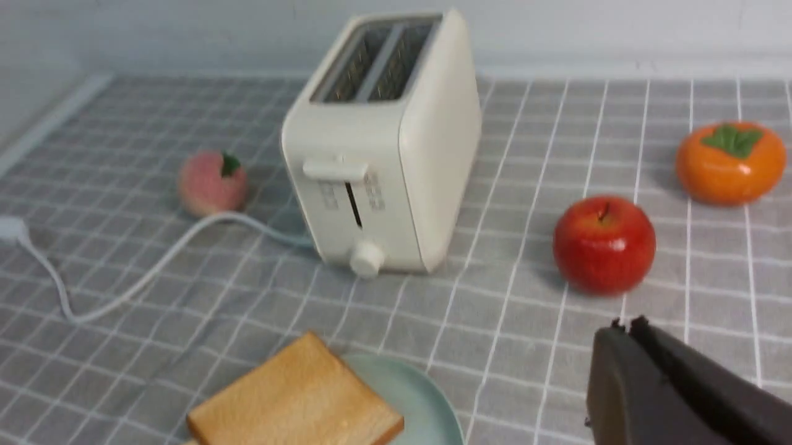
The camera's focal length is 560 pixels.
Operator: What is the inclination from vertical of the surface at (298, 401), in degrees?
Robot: 79
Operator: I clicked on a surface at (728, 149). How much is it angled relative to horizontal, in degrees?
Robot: 6
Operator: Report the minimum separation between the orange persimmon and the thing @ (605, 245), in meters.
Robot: 0.095
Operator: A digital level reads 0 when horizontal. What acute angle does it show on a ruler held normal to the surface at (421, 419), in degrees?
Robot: 82
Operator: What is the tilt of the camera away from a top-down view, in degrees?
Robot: 49
